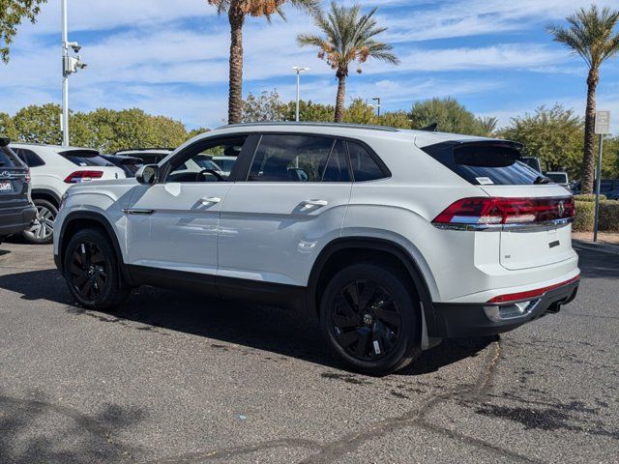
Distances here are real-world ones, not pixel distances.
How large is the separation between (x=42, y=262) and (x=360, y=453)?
719 centimetres

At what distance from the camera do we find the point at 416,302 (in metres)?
4.20

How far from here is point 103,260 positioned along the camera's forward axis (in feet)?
19.5

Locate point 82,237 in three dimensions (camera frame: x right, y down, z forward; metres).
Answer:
(-2.21, 0.05, 6.07)

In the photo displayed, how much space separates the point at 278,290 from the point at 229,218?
71cm

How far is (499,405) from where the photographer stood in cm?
392

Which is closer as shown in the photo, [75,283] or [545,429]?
[545,429]

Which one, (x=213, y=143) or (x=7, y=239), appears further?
(x=7, y=239)

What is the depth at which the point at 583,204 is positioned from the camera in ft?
53.6

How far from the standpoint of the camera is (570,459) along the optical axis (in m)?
3.21

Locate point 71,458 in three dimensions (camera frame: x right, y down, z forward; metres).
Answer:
(-1.20, 1.15, 3.14)

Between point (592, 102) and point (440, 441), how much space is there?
2525 centimetres

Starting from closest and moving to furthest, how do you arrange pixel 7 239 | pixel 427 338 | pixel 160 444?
pixel 160 444, pixel 427 338, pixel 7 239

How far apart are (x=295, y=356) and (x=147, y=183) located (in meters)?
2.08

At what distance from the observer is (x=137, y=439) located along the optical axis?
11.1ft

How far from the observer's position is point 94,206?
19.5 feet

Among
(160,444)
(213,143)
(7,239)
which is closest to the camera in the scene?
(160,444)

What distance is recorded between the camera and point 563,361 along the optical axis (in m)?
4.85

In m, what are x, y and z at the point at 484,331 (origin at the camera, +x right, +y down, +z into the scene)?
(1.14, 0.64, 4.05)

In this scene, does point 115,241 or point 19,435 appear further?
point 115,241

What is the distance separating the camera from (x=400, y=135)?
443 centimetres

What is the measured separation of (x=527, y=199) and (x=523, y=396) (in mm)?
1293

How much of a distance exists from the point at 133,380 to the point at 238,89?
59.9ft
